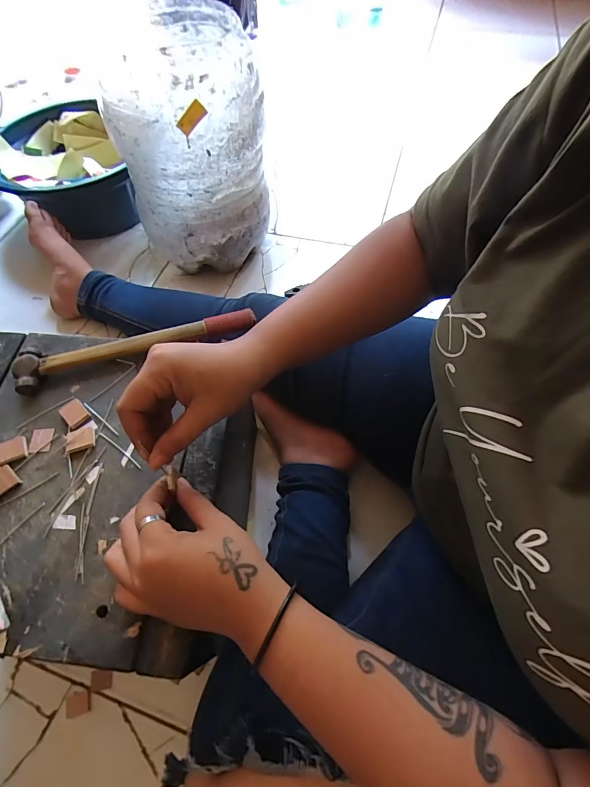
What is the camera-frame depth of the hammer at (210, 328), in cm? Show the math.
Opposite edges: (12, 378), (250, 309)
Real size across the view ≈ 25.6 cm
Apparent size = √((250 − 12)² + (378 − 309)²) = 248 px
Focal length ≈ 360 px
Distance = focal length × real size ÷ apparent size = 360 × 25.6 ÷ 248 = 37.2 cm
